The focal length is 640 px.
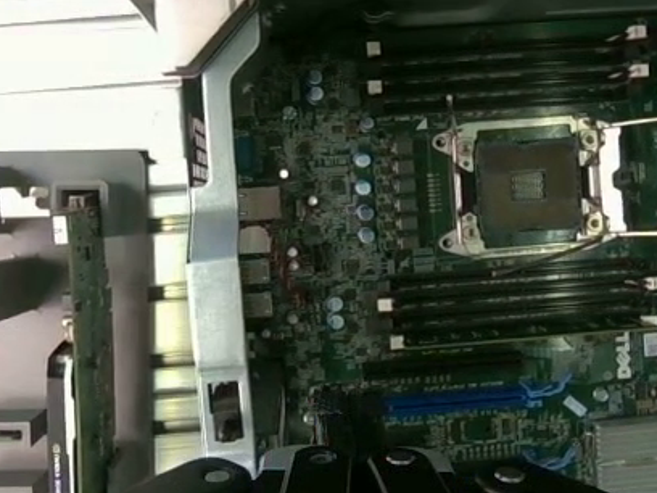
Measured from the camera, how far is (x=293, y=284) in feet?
1.140

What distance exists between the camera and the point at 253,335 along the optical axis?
1.113 feet

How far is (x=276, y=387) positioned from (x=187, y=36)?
0.177 meters

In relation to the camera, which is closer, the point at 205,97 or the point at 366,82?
the point at 205,97

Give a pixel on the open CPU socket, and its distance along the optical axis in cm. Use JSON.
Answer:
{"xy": [519, 186], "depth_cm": 35.2}

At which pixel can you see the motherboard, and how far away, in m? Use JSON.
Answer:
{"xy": [332, 198], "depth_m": 0.350}

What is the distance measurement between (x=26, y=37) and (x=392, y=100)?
0.704ft

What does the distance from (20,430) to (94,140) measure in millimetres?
166

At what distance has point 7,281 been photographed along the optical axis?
1.065 ft

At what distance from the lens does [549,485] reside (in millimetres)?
102

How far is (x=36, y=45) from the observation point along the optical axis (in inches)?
14.10

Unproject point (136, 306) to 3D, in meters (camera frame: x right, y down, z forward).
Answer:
(-0.112, 0.035, 0.366)

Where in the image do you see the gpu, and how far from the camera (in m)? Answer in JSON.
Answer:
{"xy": [87, 347], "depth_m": 0.303}

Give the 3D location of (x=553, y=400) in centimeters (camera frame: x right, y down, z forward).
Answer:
(12.7, 8.7, 36.3)

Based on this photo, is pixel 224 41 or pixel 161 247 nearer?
pixel 224 41

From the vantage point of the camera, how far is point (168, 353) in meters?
0.373

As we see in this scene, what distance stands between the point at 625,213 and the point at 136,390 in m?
0.292

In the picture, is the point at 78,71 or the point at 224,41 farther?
the point at 78,71

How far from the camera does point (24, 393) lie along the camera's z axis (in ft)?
1.194

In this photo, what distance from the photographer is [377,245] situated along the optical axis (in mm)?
352
